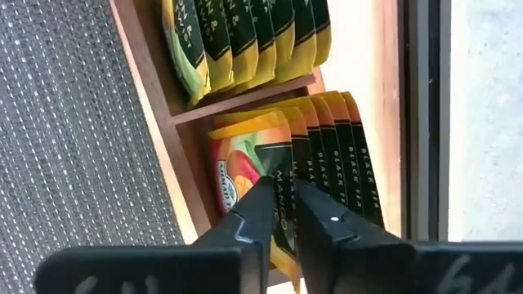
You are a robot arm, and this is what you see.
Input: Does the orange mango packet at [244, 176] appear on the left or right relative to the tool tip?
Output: left
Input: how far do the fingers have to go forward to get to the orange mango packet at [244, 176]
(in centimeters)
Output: approx. 0.6 cm
